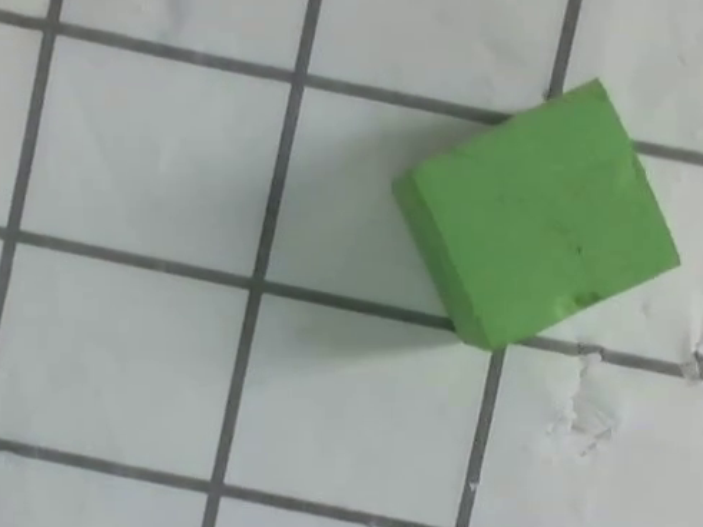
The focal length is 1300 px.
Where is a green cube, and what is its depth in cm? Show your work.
Pixel: (534, 218)
Opposite edges: (494, 128), (578, 310)
Size in the image = √((578 - 494)² + (310 - 128)²) = 200 px
Actual size ≈ 3.3 cm
Depth = focal length × actual size / size in the image = 1300 × 3.3 / 200 = 21.4 cm
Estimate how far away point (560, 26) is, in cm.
24.8
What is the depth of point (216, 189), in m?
0.25
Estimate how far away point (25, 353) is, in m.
0.25
